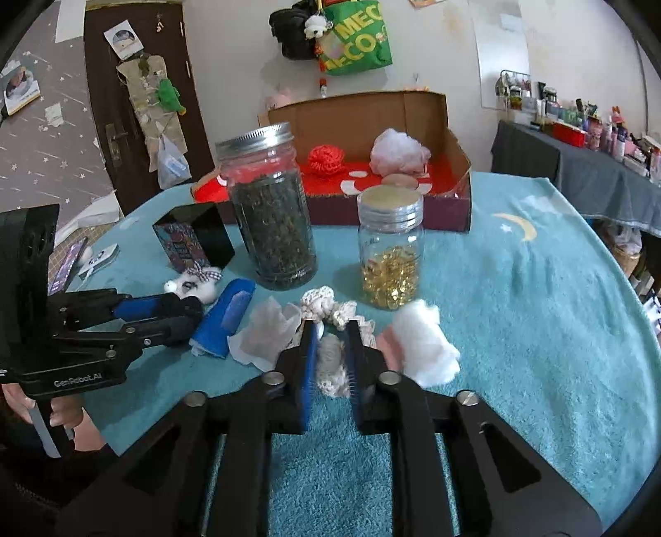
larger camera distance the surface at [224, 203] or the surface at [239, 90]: surface at [239, 90]
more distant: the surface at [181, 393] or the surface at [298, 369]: surface at [181, 393]
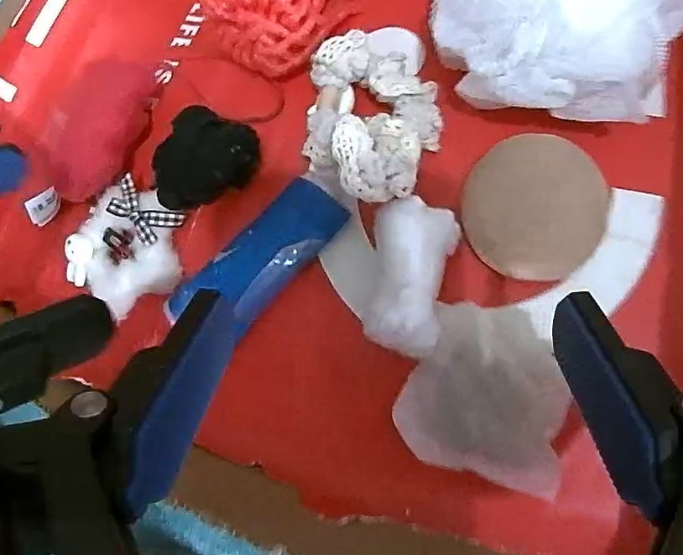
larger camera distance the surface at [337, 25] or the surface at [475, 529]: surface at [337, 25]
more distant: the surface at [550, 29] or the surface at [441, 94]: surface at [441, 94]
